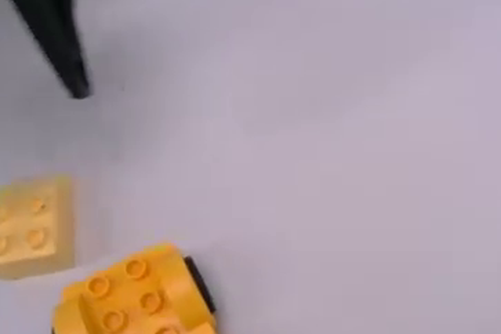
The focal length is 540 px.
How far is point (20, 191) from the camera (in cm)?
24.5
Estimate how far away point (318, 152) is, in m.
0.272
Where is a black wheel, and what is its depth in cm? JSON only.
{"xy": [189, 261], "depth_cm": 22.5}
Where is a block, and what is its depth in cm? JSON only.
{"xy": [29, 217], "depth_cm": 23.7}
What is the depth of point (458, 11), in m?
0.312
